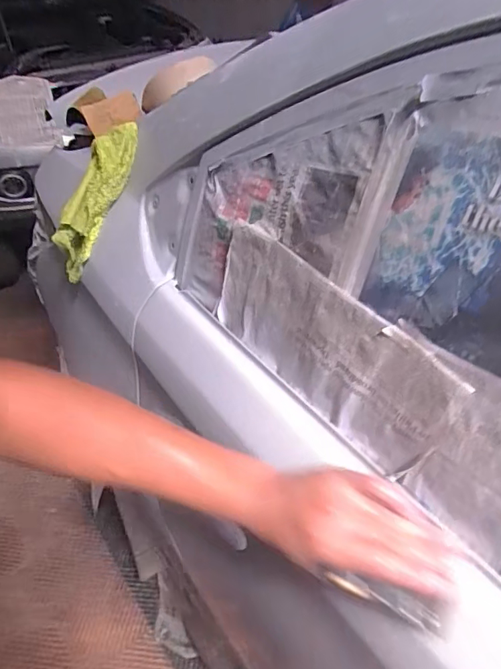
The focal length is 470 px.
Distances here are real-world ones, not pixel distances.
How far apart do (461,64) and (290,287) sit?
0.237 meters

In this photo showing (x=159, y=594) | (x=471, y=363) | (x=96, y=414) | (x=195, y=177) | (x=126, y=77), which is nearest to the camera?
(x=471, y=363)

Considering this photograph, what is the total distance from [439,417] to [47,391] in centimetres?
30.5

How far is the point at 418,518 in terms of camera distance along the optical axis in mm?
375

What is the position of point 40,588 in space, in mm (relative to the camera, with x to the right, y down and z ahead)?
(-595, 718, 1345)

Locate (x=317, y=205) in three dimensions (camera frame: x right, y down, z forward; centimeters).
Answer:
(6.5, -12.5, 45.9)

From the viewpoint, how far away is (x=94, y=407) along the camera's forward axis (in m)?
0.391

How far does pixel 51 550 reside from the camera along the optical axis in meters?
1.432

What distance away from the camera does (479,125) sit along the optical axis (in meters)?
0.342

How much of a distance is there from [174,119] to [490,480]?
24.80 inches

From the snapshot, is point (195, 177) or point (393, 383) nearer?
point (393, 383)

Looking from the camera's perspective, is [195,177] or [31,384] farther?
[195,177]

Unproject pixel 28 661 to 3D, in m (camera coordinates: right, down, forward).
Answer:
(-0.566, 0.834, 1.210)

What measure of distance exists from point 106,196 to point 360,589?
68.2cm

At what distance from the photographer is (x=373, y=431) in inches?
16.89

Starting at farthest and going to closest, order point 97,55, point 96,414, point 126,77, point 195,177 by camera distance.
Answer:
point 97,55 > point 126,77 > point 195,177 > point 96,414

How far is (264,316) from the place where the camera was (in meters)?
0.529

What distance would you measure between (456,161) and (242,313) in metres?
0.286

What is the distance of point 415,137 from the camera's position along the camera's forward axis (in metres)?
0.380

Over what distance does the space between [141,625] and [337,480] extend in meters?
1.159

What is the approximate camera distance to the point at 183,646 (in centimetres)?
123.1

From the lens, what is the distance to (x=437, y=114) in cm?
36.6

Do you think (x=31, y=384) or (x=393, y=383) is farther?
(x=393, y=383)
